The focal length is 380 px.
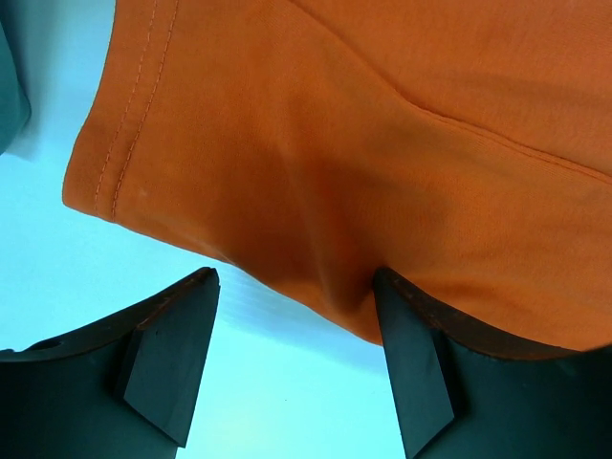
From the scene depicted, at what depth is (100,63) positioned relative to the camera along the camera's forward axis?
0.479 ft

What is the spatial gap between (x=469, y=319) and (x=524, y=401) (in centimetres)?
3.6

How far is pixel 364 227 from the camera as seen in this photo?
14.6 centimetres

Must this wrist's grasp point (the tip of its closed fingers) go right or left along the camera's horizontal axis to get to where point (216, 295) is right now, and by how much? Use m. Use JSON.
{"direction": "left", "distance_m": 0.036}

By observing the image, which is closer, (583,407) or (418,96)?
(583,407)

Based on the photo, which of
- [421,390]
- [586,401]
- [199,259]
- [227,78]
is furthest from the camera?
[199,259]

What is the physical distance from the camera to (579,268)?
133mm

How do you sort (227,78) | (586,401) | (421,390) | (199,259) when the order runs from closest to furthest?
(586,401) → (421,390) → (227,78) → (199,259)

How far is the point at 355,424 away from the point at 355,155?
0.142 meters

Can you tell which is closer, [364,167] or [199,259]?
[364,167]

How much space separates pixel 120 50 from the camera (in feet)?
0.416

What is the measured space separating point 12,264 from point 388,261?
0.662ft

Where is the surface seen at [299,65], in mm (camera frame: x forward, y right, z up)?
(127, -3, 58)

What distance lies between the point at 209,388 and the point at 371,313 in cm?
11.2

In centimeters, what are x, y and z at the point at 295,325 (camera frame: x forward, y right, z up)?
(17.8, -0.6, -4.3)

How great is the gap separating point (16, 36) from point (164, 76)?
73 millimetres

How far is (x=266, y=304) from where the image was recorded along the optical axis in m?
0.177

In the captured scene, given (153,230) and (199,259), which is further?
(199,259)

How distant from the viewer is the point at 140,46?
126 millimetres

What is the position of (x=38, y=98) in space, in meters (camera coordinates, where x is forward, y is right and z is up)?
(0.158, -0.115, 0.058)

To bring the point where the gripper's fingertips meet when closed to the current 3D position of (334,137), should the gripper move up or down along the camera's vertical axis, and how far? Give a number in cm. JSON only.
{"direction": "up", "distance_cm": 5.2}

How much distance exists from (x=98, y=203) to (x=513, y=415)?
14.2 cm

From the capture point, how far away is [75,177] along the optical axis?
13.3 cm

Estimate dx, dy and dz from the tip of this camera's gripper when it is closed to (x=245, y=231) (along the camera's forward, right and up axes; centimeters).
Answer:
(0.1, -2.0, 1.7)

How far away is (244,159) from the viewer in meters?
0.142

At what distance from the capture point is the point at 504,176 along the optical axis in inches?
5.05

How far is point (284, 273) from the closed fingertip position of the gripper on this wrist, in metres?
0.009
